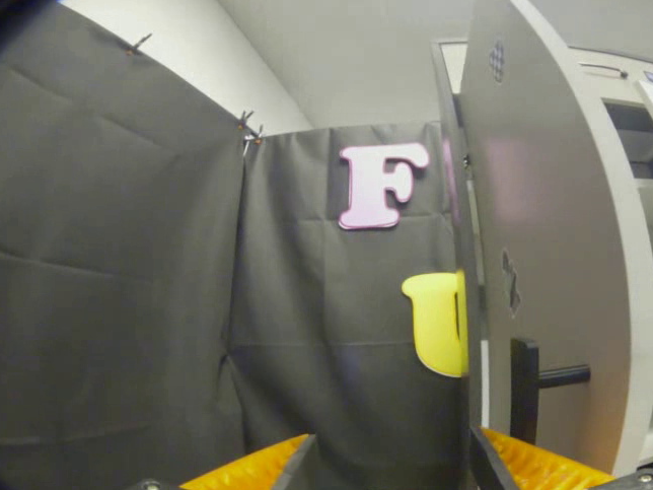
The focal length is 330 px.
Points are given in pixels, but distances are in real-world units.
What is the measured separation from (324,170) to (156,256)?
0.589m

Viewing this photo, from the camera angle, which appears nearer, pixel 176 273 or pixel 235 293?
pixel 176 273

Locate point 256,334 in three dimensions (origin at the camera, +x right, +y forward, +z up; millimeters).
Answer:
(-202, 847, -270)

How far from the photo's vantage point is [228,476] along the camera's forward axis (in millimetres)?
88

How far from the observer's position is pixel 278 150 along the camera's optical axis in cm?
114.2

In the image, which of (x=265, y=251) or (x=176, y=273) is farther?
(x=265, y=251)

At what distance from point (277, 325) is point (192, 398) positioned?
32.2 centimetres

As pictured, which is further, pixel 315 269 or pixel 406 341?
pixel 315 269

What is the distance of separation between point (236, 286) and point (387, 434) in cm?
62.5

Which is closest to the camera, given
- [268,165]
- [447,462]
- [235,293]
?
[447,462]

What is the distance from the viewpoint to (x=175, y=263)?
0.772 meters

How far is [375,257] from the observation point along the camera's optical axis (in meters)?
0.840

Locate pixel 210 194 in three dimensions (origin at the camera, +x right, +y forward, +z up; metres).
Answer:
(-0.367, 0.959, 0.181)

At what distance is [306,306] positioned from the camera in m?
0.839

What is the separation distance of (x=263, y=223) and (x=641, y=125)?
1002 mm

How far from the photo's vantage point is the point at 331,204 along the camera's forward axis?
954 millimetres

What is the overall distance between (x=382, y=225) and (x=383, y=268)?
5.45 inches

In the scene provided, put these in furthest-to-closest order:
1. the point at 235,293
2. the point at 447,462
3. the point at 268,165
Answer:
1. the point at 268,165
2. the point at 235,293
3. the point at 447,462

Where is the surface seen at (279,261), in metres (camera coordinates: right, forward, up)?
(-0.136, 0.919, -0.051)

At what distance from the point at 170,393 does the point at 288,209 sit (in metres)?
0.671

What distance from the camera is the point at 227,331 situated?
2.860 ft

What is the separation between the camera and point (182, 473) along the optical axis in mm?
521

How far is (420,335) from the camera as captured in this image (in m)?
0.720
